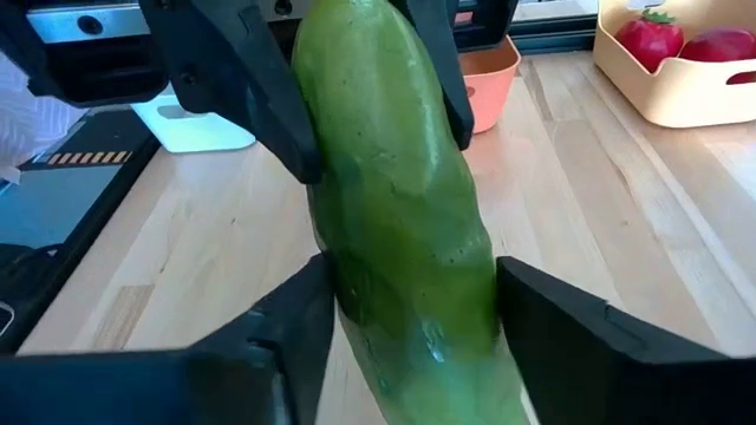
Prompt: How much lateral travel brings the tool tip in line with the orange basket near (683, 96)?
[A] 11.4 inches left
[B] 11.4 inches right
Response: [B] 11.4 inches right

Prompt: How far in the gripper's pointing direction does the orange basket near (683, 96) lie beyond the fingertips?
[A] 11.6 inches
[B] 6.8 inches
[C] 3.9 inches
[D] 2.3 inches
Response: [A] 11.6 inches

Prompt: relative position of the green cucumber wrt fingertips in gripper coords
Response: 0.2 inches left, then 0.7 inches up, then 0.5 inches back.

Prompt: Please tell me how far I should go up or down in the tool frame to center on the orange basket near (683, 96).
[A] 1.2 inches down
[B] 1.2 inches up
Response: [B] 1.2 inches up

